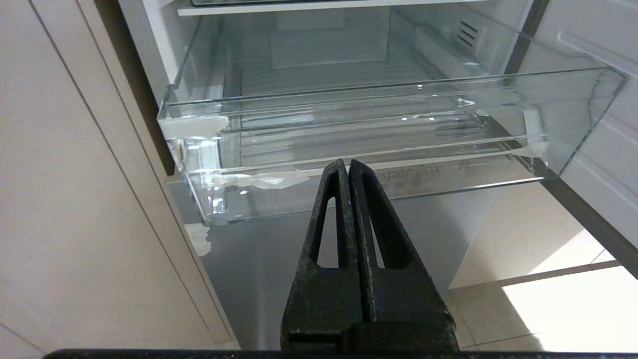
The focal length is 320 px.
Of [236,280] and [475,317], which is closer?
[236,280]

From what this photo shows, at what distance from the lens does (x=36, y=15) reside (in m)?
0.423

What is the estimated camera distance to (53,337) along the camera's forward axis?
2.829 ft

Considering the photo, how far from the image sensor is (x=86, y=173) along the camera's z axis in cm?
58.2

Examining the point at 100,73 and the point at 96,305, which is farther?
the point at 96,305

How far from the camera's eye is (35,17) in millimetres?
424

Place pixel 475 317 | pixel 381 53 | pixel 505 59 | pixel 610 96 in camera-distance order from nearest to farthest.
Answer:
pixel 610 96 < pixel 505 59 < pixel 381 53 < pixel 475 317

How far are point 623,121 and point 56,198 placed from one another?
85.2cm

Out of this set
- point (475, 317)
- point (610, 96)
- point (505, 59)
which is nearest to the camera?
point (610, 96)

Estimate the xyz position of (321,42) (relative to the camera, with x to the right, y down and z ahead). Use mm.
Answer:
(2, -269, 623)

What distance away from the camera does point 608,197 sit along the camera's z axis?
0.334 m

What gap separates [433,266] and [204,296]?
62.3 centimetres

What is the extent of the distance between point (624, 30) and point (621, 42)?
1.0cm

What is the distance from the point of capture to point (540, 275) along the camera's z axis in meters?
1.154

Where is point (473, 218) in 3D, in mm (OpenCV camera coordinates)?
(336, 83, 702)

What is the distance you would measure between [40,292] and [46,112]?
0.498 metres

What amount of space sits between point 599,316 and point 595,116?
1.093m

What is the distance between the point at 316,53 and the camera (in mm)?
629

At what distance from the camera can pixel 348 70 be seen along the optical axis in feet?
2.049

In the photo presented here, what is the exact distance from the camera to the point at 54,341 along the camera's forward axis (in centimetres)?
87.2

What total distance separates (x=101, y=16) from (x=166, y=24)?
10.5 cm

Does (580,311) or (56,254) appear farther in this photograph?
(580,311)

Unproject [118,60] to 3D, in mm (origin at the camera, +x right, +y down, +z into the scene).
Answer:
(-301, -180, 474)
